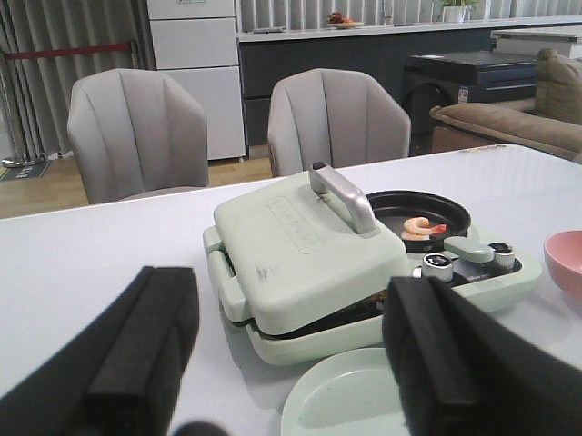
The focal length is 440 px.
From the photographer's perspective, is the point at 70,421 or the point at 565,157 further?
the point at 565,157

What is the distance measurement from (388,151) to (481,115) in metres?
0.557

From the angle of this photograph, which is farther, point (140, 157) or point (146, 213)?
point (140, 157)

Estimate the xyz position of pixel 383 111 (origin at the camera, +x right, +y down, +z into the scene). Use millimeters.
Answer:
(300, -284, 1464)

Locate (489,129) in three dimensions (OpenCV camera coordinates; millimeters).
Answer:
(759, -263, 1723)

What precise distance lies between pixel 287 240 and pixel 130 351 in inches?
16.16

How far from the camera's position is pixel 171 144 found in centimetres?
174.3

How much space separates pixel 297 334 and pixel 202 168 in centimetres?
140.9

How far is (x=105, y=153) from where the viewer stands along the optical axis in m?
1.619

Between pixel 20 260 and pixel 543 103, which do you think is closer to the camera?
pixel 20 260

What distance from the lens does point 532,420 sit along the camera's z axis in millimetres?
64

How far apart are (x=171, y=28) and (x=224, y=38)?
1.180ft

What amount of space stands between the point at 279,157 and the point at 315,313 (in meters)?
0.989

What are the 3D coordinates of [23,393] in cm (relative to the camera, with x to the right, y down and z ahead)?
(-4.0, 2.9, 6.7)

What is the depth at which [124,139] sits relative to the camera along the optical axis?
66.08 inches

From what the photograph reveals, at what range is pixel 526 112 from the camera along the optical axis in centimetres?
193.9

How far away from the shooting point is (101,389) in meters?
0.070

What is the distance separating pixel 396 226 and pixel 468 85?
168.5 cm

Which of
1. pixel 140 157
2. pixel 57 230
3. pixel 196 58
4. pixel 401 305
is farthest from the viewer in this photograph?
pixel 196 58

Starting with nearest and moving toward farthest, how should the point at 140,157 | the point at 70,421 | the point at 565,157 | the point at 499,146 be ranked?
the point at 70,421 → the point at 499,146 → the point at 565,157 → the point at 140,157

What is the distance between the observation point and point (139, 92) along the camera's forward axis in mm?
1694

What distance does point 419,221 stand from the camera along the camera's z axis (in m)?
0.610

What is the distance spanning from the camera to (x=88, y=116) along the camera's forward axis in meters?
1.562
